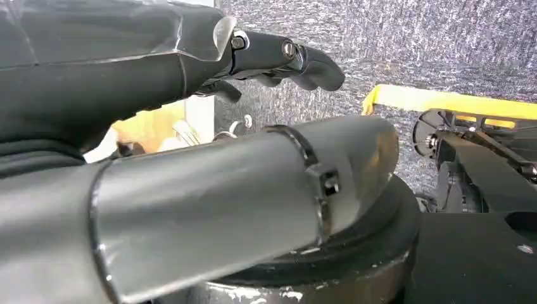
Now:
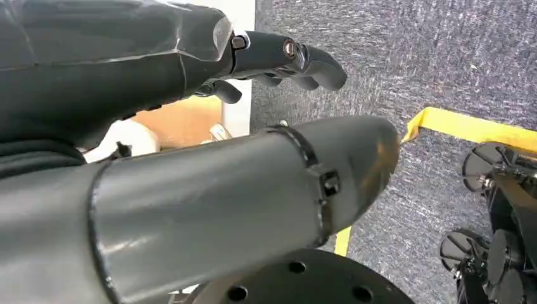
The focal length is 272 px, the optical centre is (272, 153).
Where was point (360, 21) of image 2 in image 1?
[314, 11]
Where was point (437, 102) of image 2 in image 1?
[387, 79]
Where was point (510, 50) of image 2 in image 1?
[442, 27]
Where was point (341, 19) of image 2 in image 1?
[296, 11]
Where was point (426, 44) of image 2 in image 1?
[373, 27]
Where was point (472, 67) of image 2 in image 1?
[412, 44]
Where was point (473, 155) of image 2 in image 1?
[420, 122]
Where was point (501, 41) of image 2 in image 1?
[434, 19]
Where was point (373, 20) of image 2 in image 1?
[326, 9]
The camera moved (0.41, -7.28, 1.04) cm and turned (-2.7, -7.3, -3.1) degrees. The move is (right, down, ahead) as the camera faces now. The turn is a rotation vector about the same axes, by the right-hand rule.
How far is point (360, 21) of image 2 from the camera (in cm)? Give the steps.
In image 1: (314, 11)
Lens distortion: small
With the camera's turn undone = (314, 11) rotated by (2.7, 7.3, 3.1) degrees = (361, -7)
Disparity in y = -7 − 21 = -28 px
Pixels from centre = -7 − 153 = -160 px
Depth = (focal length × move down − pixels from centre × move ahead) ÷ disparity = (272 × (-7.28) − (-160) × 1.04) ÷ (-28) = (-1980.16 − (-166.4)) ÷ (-28) = -1813.76 ÷ (-28) = 64.8 cm
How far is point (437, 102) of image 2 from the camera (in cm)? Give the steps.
In image 1: (387, 79)
Lens distortion: small
With the camera's turn undone = (387, 79) rotated by (2.7, 7.3, 3.1) degrees = (437, 67)
Disparity in y = 67 − 102 = -35 px
Pixels from centre = 67 − 153 = -86 px
Depth = (focal length × move down − pixels from centre × move ahead) ÷ disparity = (272 × (-7.28) − (-86) × 1.04) ÷ (-35) = (-1980.16 − (-89.44)) ÷ (-35) = -1890.72 ÷ (-35) = 54.0 cm
